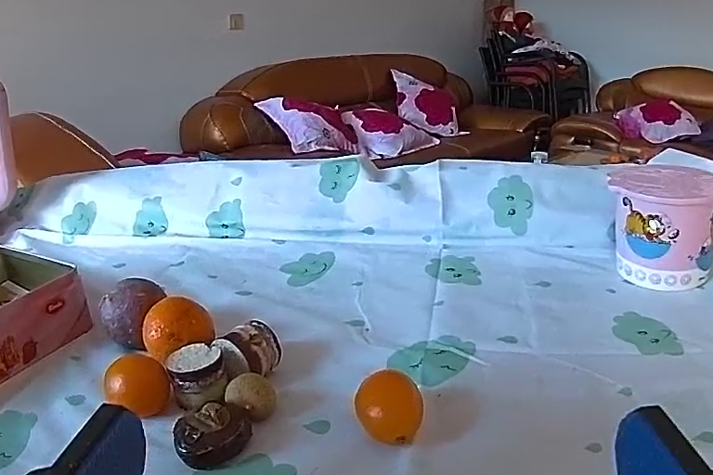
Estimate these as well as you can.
1. Listing the orange seen at (390, 403) and the pink cartoon cup by position from left to right, someone accidentally reversed the order. Which ended up first, the pink cartoon cup or the orange seen at (390, 403)?
The pink cartoon cup
2. If the orange seen at (390, 403) is tapped gently on its left side as the camera sees it, so it shifts a bit, are the pink cartoon cup and the orange seen at (390, 403) further apart or closer together afterwards?
Closer together
3. If the two were slid sideways, each keeping its distance from the camera, until they overlapped in the picture, which of the orange seen at (390, 403) or the pink cartoon cup would be on top?
The orange
4. With only the camera's flash lighting them and equally reflective surfaces, which should I tell someone will look dimmer, the pink cartoon cup or the orange seen at (390, 403)?
The pink cartoon cup
